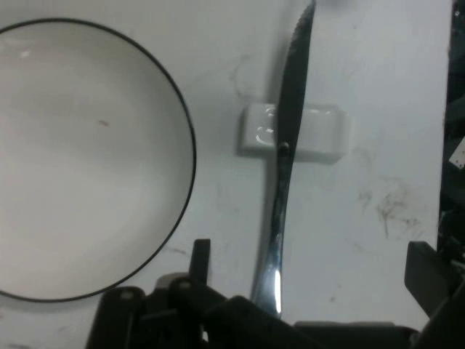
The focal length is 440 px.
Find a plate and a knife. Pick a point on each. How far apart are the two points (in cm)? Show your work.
Plate: pixel (97, 141), depth ≈ 30.1 cm
Knife: pixel (267, 297), depth ≈ 29.7 cm
Offset in the image plane ≈ 15.6 cm
Depth offset = 30.1 - 29.7 = 0.4 cm
Straight-line distance = sqrt(offset in the image plane^2 + depth offset^2) = sqrt(15.6^2 + 0.4^2) = 15.6 cm
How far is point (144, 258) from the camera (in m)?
0.283
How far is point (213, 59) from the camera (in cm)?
31.2
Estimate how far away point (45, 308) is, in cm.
29.4
